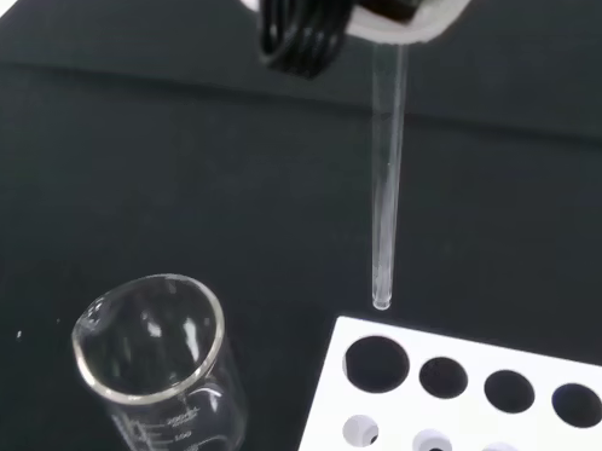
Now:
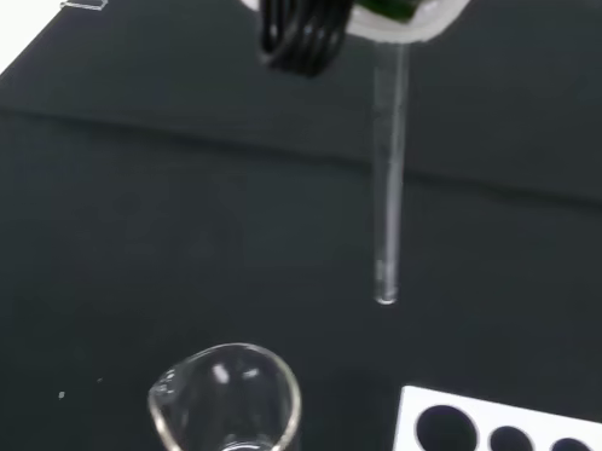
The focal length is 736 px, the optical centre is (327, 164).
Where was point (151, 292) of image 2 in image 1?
[116, 235]
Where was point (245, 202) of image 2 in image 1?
[219, 147]
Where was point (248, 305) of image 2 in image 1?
[212, 247]
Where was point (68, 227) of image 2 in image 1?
[40, 174]
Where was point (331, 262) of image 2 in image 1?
[301, 205]
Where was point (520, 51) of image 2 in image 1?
out of view
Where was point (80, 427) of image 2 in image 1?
[33, 365]
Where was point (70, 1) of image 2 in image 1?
out of view
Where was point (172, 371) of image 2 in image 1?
[100, 305]
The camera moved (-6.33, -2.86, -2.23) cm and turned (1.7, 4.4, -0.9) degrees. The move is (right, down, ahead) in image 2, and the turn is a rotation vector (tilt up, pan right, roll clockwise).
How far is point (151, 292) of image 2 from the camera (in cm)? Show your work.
Same point in image 1: (116, 235)
Lens distortion: small
Corrected for the turn = (116, 235) rotated by (-1.7, -4.4, 0.9) degrees = (51, 255)
Parallax in x = 51 − 151 = -100 px
Pixels from centre = 51 − 327 = -276 px
Depth = (focal length × move right − pixels from centre × move ahead) / parallax = (736 × (-6.33) − (-276) × (-2.23)) / (-100) = (-4658.88 − 615.48) / (-100) = -5274.36 / (-100) = 52.7 cm
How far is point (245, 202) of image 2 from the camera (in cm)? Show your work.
Same point in image 1: (219, 147)
Lens distortion: small
Corrected for the turn = (219, 147) rotated by (-1.7, -4.4, 0.9) degrees = (161, 167)
Parallax in x = 161 − 245 = -84 px
Pixels from centre = 161 − 327 = -166 px
Depth = (focal length × move right − pixels from centre × move ahead) / parallax = (736 × (-6.33) − (-166) × (-2.23)) / (-84) = (-4658.88 − 370.18) / (-84) = -5029.06 / (-84) = 59.9 cm
